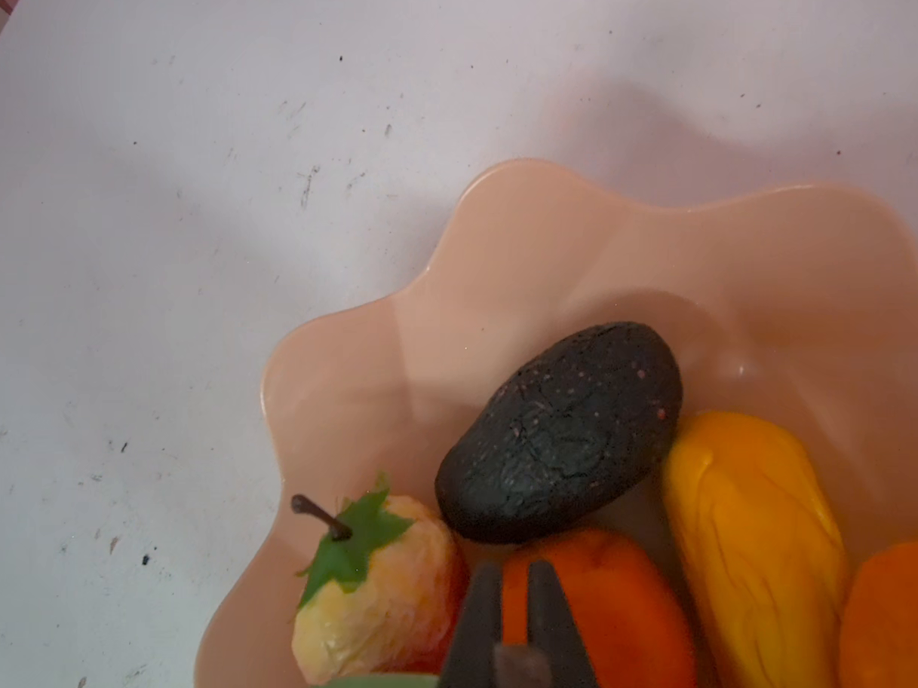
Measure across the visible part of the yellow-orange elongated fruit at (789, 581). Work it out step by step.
True span ~ 4.1 cm
Opposite edges: (698, 609), (848, 563)
Apparent span = sqrt((848 - 698)**2 + (609 - 563)**2) = 157 px
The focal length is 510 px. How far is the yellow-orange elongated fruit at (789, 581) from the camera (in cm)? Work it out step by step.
Depth = focal length * true span / apparent span = 510 * 4.1 / 157 = 13.3 cm
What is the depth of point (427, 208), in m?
0.24
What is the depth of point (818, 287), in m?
0.15
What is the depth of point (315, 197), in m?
0.27
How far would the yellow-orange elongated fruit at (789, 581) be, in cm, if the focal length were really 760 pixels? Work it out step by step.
Depth = focal length * true span / apparent span = 760 * 4.1 / 157 = 19.8 cm
